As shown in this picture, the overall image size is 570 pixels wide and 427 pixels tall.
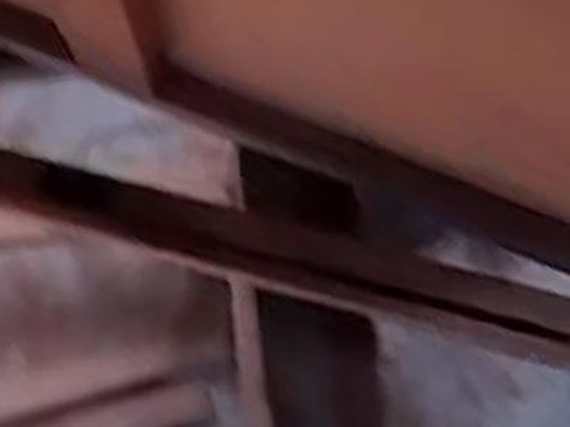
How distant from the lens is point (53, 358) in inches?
46.39

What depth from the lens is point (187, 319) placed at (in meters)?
1.207

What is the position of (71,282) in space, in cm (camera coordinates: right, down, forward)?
(-23.3, 7.5, 118.5)

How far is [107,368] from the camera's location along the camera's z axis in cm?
119.1

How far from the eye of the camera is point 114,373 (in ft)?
3.917

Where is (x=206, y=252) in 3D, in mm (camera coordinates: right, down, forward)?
(-36, 18, 500)

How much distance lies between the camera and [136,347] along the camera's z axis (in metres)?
1.198

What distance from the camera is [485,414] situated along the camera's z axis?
126.1 centimetres

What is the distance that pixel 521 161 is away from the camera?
43.5cm

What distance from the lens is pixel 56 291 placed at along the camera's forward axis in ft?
3.882

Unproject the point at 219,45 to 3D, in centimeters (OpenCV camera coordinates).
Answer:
(-2.6, -6.7, 43.4)

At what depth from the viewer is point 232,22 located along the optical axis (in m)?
0.401
